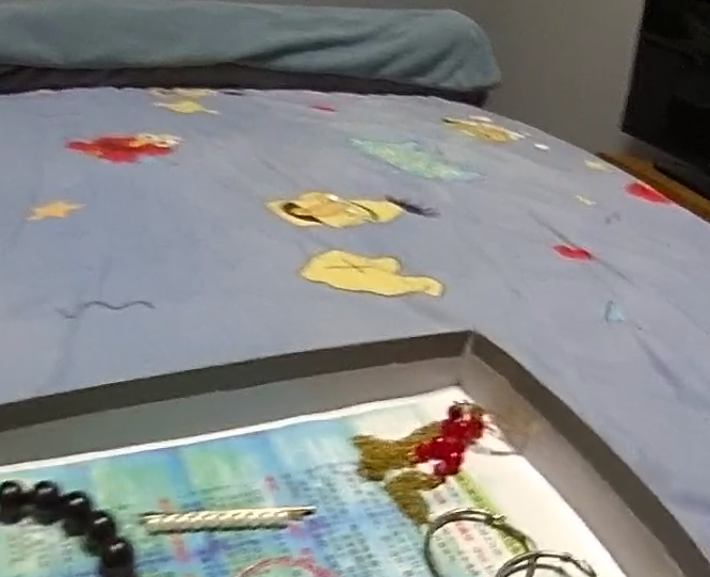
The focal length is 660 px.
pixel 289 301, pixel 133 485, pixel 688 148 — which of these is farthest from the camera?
pixel 688 148

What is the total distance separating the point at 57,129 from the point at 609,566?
0.776 m

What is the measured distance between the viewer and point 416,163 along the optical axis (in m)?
0.776

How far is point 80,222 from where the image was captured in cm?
49.6

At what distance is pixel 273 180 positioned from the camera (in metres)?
0.642

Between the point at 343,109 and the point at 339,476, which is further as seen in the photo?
the point at 343,109

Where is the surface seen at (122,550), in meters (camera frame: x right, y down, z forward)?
(-0.081, 0.091, 0.207)

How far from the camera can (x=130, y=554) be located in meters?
0.209

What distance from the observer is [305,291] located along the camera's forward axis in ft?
1.408

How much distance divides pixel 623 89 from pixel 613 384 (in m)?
1.759

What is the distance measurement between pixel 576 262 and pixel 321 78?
74.5cm

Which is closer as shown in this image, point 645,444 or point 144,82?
point 645,444

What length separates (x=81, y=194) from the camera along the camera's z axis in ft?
1.815

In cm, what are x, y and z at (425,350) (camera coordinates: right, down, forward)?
(3.6, 3.0, 32.8)

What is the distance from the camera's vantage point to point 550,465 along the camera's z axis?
286 mm

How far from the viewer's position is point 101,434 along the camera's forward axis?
0.854ft

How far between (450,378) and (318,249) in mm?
189

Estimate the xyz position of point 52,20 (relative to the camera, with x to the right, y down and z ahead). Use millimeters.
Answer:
(-485, -486, 982)

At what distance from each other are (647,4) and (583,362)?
5.253ft

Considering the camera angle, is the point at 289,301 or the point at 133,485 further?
the point at 289,301

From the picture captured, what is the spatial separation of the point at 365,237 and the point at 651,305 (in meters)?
0.248

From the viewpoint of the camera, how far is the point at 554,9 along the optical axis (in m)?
2.085

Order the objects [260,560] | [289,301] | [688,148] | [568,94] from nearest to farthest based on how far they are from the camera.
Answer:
1. [260,560]
2. [289,301]
3. [688,148]
4. [568,94]
